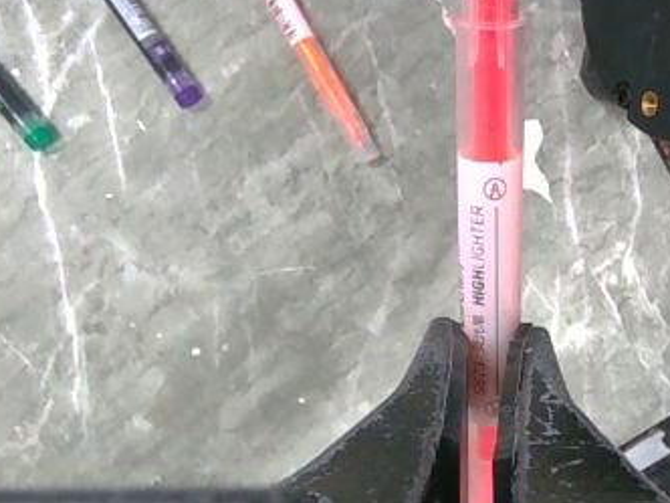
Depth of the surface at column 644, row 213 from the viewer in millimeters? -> 339 millimeters.
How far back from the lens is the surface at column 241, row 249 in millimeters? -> 356 millimeters.
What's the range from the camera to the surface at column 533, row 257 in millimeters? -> 344 millimeters.
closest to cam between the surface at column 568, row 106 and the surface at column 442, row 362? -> The surface at column 442, row 362.
